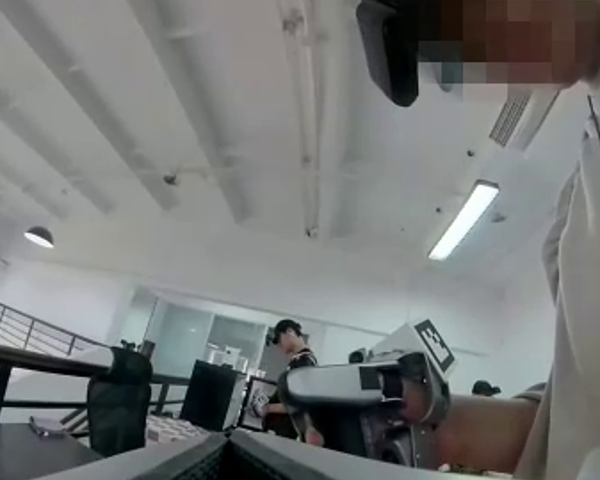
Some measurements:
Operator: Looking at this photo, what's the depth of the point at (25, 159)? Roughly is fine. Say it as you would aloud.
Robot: Eleven feet.
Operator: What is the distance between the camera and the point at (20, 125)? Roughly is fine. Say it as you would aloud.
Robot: Nine feet.
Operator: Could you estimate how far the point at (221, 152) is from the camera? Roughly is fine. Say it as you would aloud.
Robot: Eleven feet.
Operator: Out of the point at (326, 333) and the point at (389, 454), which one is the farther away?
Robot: The point at (326, 333).
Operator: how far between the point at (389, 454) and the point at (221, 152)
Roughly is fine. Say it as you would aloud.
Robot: Twelve feet.
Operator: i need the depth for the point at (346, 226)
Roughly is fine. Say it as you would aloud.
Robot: Thirteen feet.
